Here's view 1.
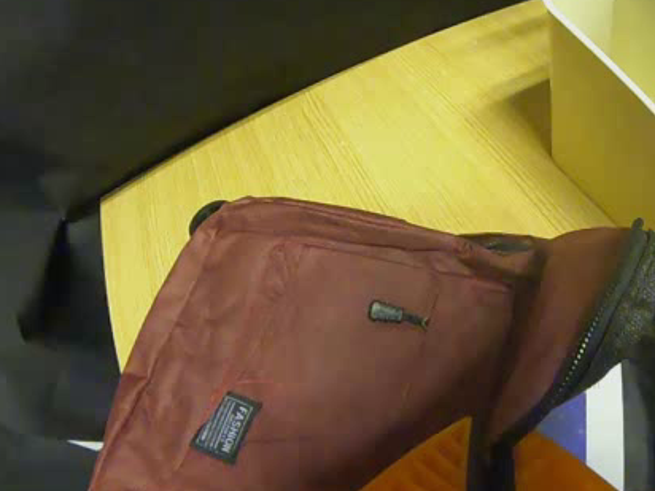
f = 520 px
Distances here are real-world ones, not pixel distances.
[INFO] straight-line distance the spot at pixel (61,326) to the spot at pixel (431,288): 42.6cm
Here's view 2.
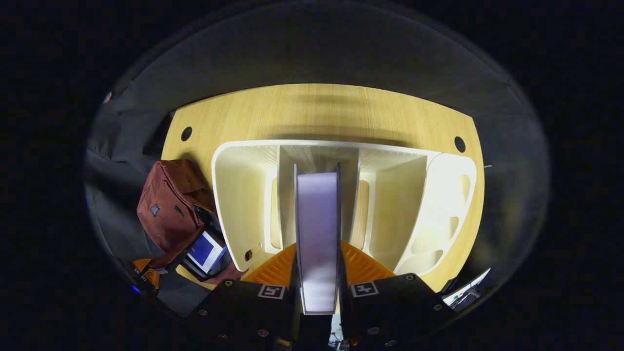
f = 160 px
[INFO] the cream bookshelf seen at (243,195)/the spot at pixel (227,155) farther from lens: the cream bookshelf seen at (243,195)
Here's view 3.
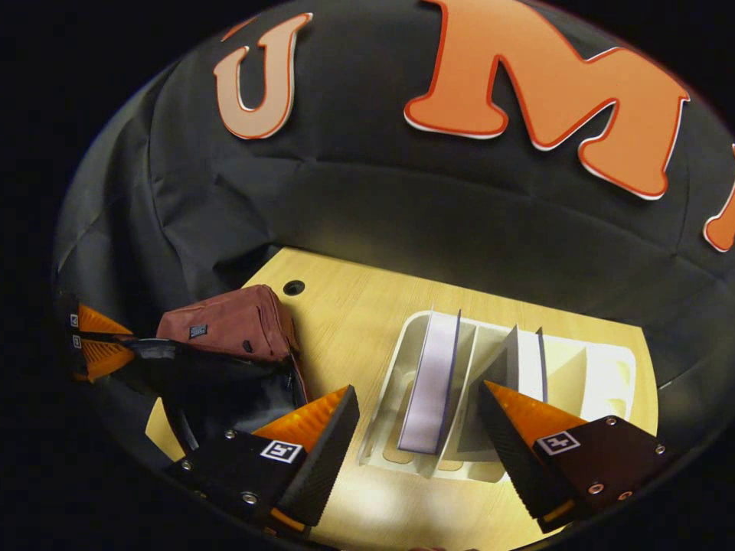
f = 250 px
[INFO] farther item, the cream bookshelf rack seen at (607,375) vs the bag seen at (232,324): the bag
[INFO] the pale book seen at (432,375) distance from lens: 18.2cm
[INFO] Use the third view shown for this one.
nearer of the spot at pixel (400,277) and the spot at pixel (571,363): the spot at pixel (571,363)
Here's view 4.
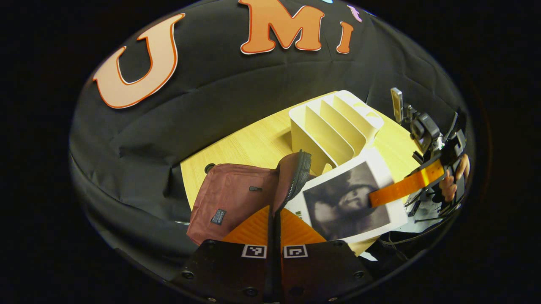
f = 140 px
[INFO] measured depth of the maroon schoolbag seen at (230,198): 35.4cm
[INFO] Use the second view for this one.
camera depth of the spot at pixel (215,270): 29.7cm
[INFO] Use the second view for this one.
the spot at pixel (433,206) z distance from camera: 15.4cm
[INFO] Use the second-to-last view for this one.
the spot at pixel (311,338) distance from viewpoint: 46.7cm
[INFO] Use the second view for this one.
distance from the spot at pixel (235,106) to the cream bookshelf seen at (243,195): 30.8cm
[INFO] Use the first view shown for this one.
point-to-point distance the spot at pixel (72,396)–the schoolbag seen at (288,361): 30.4cm
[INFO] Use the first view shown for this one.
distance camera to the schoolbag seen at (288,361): 32.5cm
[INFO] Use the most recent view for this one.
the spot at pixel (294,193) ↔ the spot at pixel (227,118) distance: 47.6cm
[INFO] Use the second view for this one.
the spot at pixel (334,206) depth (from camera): 10.7cm
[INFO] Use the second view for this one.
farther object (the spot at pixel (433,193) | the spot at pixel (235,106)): the spot at pixel (235,106)
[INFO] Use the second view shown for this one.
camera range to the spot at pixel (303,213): 10.8cm
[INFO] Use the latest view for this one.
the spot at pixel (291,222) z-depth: 10.6cm
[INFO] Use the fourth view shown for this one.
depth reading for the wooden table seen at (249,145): 58.0cm
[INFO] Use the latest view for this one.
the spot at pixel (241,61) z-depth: 31.0cm
